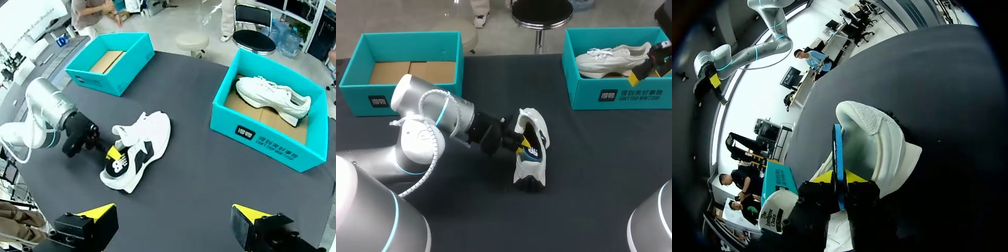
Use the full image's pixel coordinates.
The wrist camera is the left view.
How far away from the viewer does the shoe at (x=136, y=146) sit?
(1) 439 millimetres
(2) 219 millimetres
1

Is the point at (x=255, y=151) farther from the camera than the point at (x=166, y=69)?
(1) No
(2) Yes
1

camera to the point at (x=189, y=187) distance pls
(1) 1088 millimetres
(2) 283 millimetres
(3) 694 millimetres
(4) 443 millimetres
4

Looking from the camera, how much further away is the point at (x=209, y=30) than the point at (x=49, y=222)?
(1) 361 millimetres
(2) 773 millimetres
(3) 1653 millimetres
3

what depth is the point at (x=114, y=197) at
(1) 470 millimetres
(2) 264 millimetres
1

Is the point at (x=256, y=133) out past 200 millimetres from the camera?
(1) Yes
(2) No
1

